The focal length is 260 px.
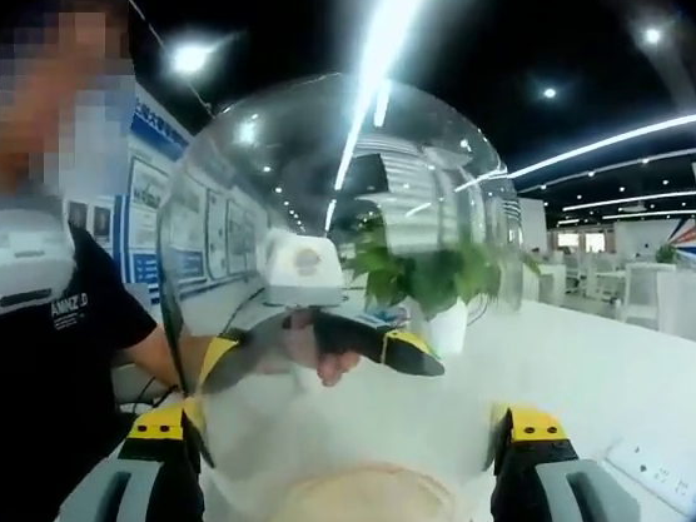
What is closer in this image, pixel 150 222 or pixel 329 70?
pixel 150 222

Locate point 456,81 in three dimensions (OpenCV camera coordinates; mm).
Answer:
(1085, -1842, 2074)

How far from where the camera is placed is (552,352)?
41.8 centimetres

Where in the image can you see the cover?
(337, 248)

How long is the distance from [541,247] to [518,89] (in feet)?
12.98

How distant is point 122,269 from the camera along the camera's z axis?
135.2 cm

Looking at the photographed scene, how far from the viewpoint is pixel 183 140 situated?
223.6cm

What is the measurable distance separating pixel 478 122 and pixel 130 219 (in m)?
3.71

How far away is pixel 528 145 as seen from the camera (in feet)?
9.20

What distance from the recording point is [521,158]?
317.4 cm

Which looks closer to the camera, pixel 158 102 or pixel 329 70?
pixel 158 102

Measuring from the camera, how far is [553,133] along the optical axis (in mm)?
2331

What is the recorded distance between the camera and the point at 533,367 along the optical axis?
0.38 metres

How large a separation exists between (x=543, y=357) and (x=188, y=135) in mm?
3347

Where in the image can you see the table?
[612,373]

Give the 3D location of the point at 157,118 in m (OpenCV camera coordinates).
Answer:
(-1.715, -1.339, 1.674)

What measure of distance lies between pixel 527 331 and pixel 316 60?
2615 mm

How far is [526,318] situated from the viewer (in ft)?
2.30

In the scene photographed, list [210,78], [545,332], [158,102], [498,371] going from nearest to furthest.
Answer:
[498,371], [545,332], [158,102], [210,78]
